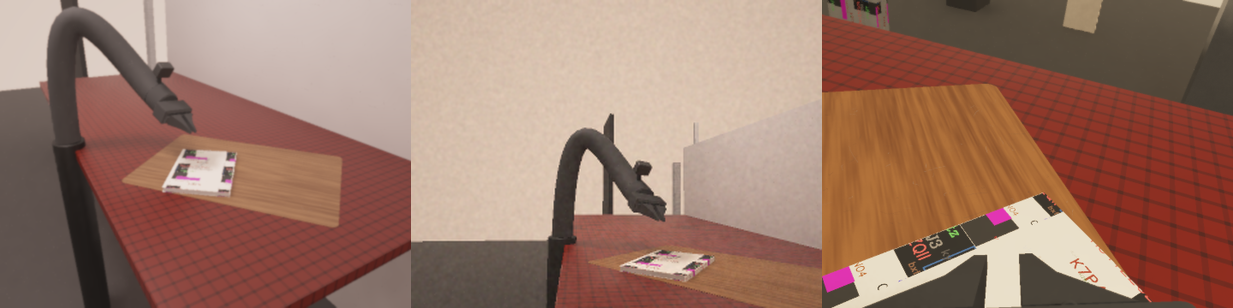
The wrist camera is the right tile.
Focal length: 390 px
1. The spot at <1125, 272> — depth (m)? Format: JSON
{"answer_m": 0.282}
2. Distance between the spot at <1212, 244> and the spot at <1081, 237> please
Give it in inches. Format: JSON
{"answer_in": 4.5}
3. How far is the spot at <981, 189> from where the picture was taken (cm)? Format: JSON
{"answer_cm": 33.1}
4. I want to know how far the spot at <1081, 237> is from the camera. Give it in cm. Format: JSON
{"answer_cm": 28.8}
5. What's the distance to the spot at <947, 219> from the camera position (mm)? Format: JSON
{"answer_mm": 298}
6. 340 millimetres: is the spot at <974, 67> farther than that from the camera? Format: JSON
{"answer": true}
